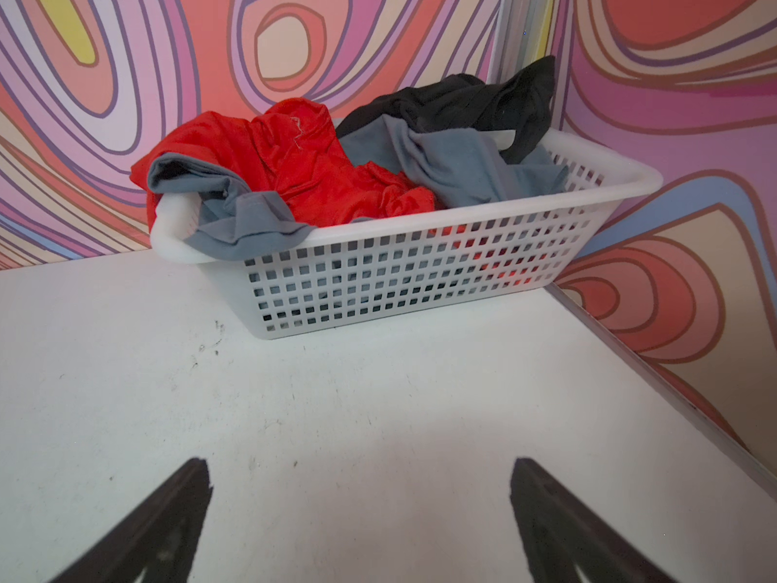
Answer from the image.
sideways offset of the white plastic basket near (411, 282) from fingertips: 1.7 in right
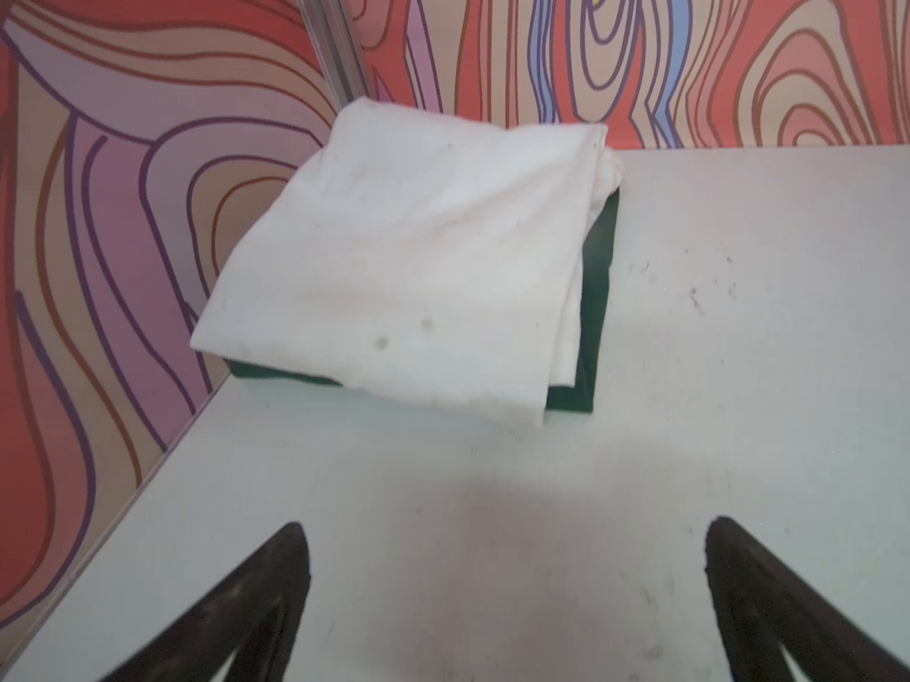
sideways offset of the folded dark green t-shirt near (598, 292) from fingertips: 2.7 in right
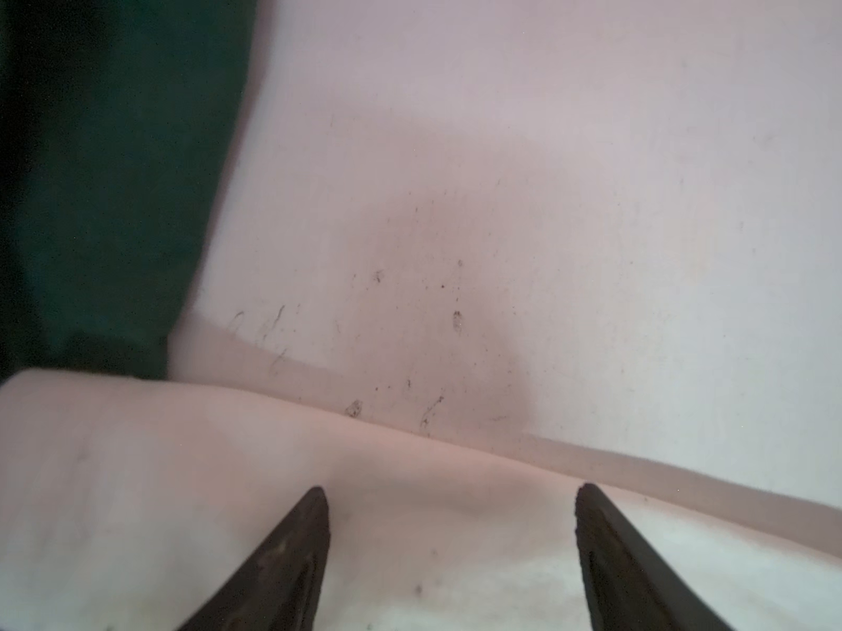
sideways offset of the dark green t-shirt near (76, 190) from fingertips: 3.7 in left
